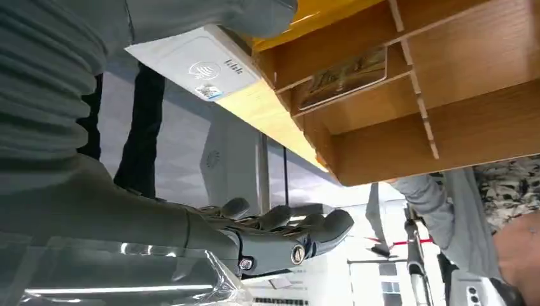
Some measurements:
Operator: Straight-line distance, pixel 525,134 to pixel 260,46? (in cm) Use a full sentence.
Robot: Pixel 260,46 lies at a distance from pixel 525,134 of about 23.0 cm.
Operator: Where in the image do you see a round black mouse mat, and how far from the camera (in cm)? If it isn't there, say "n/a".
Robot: n/a
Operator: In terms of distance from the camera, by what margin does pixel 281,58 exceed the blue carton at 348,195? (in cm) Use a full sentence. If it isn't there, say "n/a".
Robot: n/a
